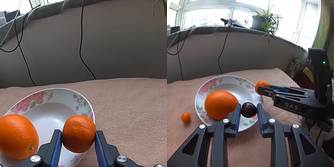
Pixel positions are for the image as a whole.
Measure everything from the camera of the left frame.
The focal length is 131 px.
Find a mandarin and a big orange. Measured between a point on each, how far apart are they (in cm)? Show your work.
Mandarin: pixel (78, 133), depth ~ 11.1 cm
Big orange: pixel (15, 135), depth ~ 14.9 cm
Offset in the image plane ~ 8.1 cm
Depth offset = 14.9 - 11.1 = 3.8 cm
Distance = sqrt(offset in the image plane**2 + depth offset**2) = sqrt(8.1**2 + 3.8**2) = 8.9 cm
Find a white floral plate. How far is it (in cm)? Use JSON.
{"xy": [55, 94], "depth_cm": 24.4}
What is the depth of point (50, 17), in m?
0.332
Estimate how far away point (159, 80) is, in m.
0.238
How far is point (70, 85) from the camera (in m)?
0.302
